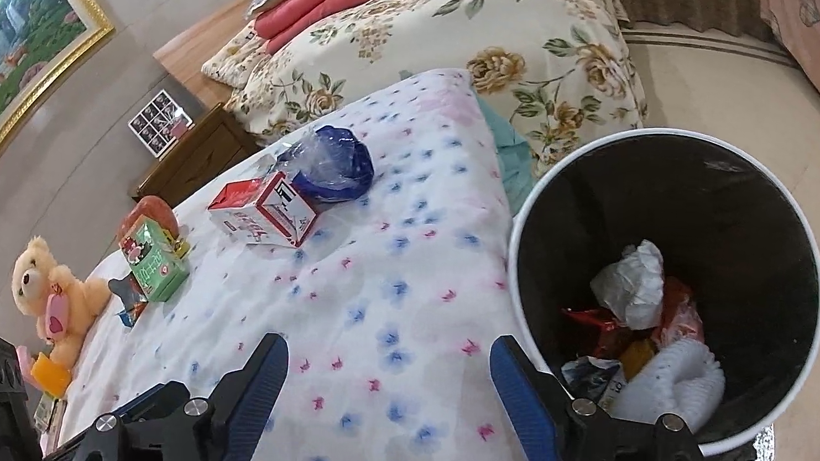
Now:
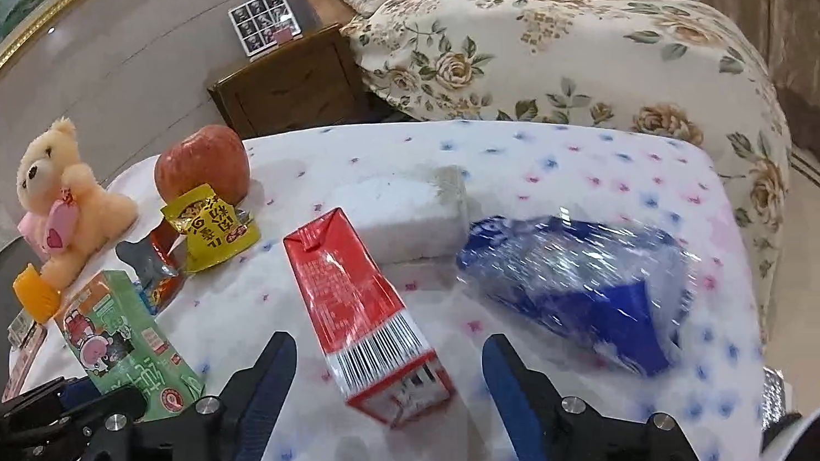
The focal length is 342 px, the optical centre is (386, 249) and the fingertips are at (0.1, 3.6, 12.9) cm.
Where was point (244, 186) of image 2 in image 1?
[176, 229]
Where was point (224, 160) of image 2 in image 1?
[159, 214]
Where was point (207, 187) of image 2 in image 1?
[148, 219]
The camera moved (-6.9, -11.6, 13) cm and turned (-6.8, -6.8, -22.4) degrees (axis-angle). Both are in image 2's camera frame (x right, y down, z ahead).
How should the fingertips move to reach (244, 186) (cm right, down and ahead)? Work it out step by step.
Same point in image 1: (176, 229)
Lens distortion: too large to triangulate
Estimated depth ≈ 28.5 cm
Right of the camera ≈ -12.8 cm
Down from the camera ≈ -5.7 cm
From the fingertips = (right, down, depth) - fingertips = (-12.8, -5.7, 28.5) - (0.1, 3.6, 12.9) = (-12.9, -9.3, 15.6) cm
Between the fingers? no
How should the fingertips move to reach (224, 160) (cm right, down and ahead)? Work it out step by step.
Same point in image 1: (159, 214)
Lens distortion: too large to triangulate
Estimated depth ≈ 25.4 cm
Right of the camera ≈ -13.5 cm
Down from the camera ≈ -7.4 cm
From the fingertips = (right, down, depth) - fingertips = (-13.5, -7.4, 25.4) - (0.1, 3.6, 12.9) = (-13.6, -11.0, 12.5) cm
Between the fingers? no
